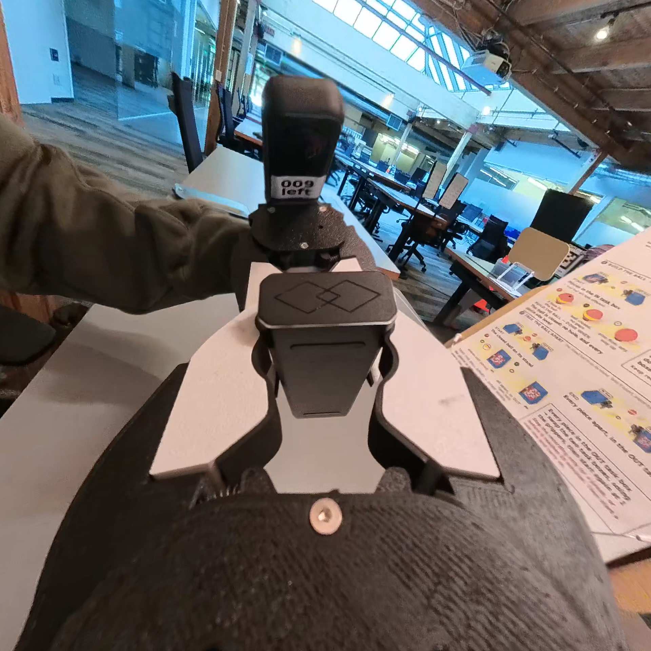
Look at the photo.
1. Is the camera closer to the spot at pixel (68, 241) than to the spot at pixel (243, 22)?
Yes.
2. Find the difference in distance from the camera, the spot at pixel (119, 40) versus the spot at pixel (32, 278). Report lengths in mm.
3538 millimeters.
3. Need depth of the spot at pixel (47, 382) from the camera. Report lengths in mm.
305 millimeters.
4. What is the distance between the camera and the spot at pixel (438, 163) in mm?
2605 millimeters.
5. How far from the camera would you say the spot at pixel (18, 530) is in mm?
215 millimeters.
